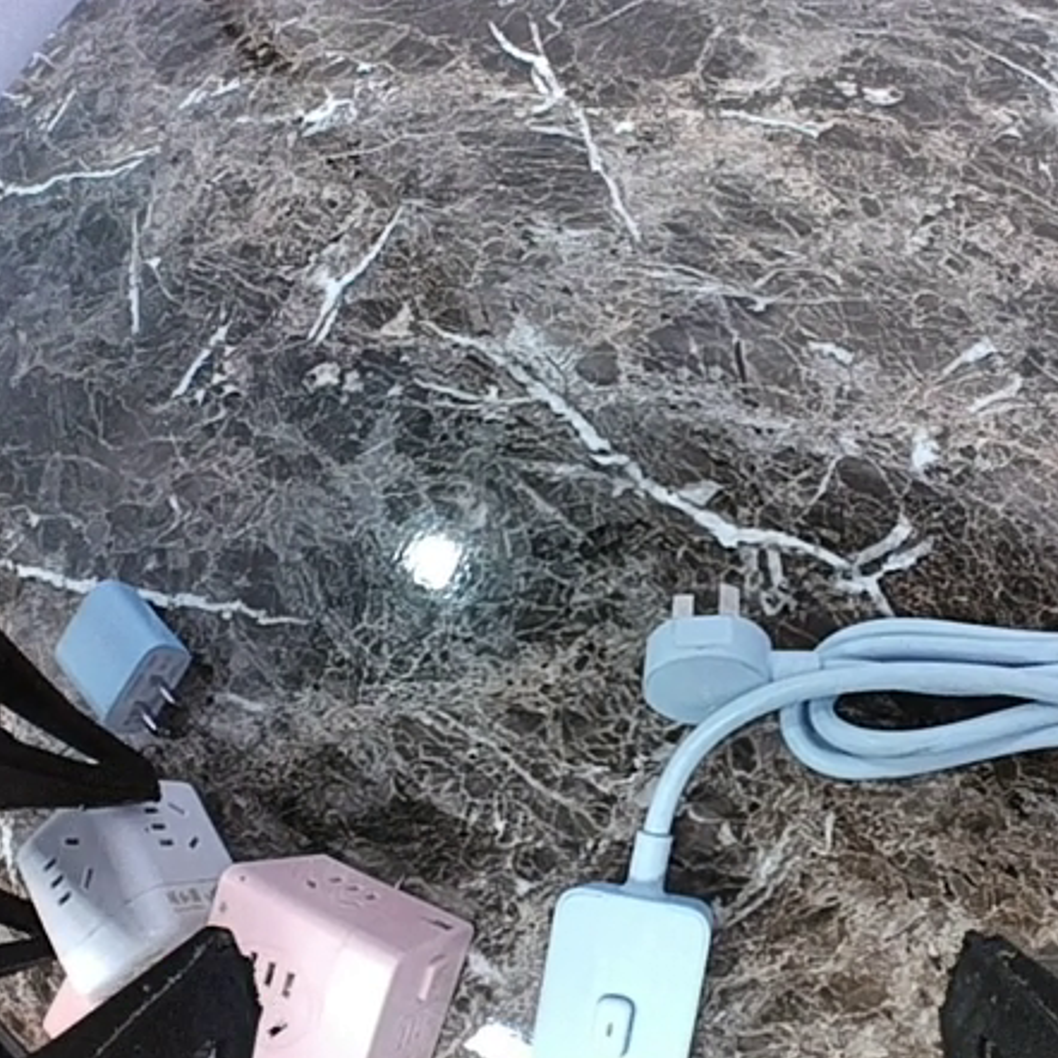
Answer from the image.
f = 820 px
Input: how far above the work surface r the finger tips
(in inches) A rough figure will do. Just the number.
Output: 6
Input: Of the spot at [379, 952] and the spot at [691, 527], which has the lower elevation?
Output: spot at [691, 527]
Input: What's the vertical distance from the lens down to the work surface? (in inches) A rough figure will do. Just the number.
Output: 10
